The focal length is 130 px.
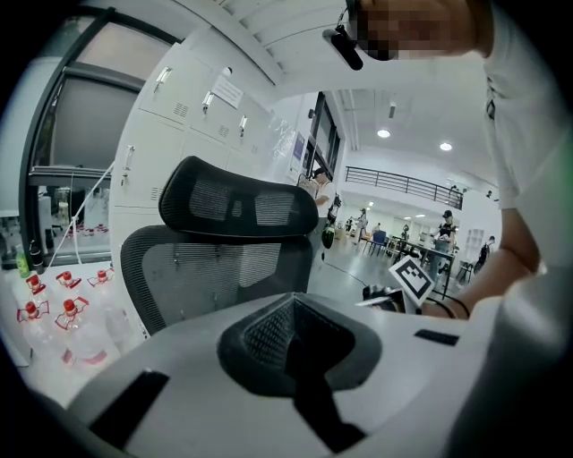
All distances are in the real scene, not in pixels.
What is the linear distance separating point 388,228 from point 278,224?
7738mm

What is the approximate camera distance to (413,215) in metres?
5.47

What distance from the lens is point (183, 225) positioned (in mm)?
183

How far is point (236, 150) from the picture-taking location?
2.685ft

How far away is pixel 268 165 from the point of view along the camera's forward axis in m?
1.19

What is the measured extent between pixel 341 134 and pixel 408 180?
371.3 cm

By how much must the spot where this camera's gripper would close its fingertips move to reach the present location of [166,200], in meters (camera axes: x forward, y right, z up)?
(0.041, -0.180, 0.092)

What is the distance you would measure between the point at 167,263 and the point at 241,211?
0.19 m

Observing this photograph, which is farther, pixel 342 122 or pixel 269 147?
pixel 342 122

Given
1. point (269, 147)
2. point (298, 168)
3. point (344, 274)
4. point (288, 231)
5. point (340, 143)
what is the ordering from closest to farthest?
point (288, 231), point (269, 147), point (344, 274), point (298, 168), point (340, 143)

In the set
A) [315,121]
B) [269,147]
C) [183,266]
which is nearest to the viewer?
[183,266]

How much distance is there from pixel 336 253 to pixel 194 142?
3203mm

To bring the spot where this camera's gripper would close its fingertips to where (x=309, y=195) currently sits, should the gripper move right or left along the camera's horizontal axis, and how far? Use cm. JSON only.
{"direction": "right", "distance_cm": 5.0}

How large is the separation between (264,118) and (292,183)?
4.900 ft

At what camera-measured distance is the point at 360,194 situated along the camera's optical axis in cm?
588.1

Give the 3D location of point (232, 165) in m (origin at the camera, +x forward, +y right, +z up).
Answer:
(0.831, -0.381, 0.421)

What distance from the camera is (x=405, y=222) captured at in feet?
18.72

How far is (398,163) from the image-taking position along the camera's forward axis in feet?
16.14

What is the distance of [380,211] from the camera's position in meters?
6.21

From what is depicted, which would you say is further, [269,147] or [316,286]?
[316,286]

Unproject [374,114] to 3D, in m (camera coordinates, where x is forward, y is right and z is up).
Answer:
(3.545, 3.131, 4.159)

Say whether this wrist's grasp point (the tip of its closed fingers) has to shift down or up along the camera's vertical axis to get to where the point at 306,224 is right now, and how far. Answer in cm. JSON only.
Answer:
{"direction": "up", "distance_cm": 6.4}

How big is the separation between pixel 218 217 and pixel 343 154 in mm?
6433

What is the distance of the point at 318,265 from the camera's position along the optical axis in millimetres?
2162

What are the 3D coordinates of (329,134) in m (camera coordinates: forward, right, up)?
(4.307, 1.487, 3.451)

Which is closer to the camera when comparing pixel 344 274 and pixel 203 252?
pixel 203 252

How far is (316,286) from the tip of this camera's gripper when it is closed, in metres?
1.56
